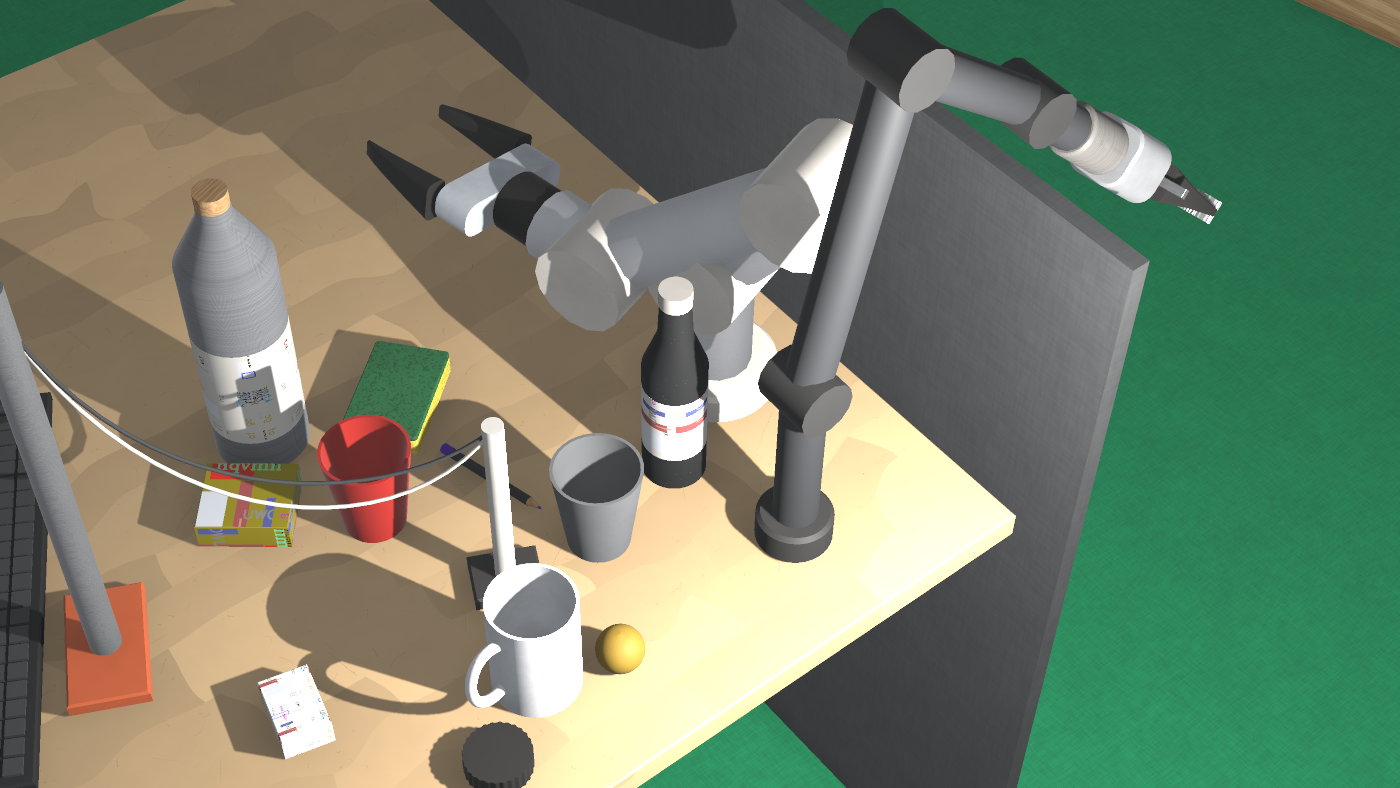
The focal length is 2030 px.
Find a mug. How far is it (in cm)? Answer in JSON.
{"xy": [530, 663], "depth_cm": 165.1}
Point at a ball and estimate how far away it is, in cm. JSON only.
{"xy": [620, 648], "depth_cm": 171.2}
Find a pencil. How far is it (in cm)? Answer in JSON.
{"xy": [480, 472], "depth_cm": 187.7}
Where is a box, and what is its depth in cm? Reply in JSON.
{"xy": [245, 517], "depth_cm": 181.2}
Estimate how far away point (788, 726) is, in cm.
271.1
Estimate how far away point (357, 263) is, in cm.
207.0
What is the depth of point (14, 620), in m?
1.747
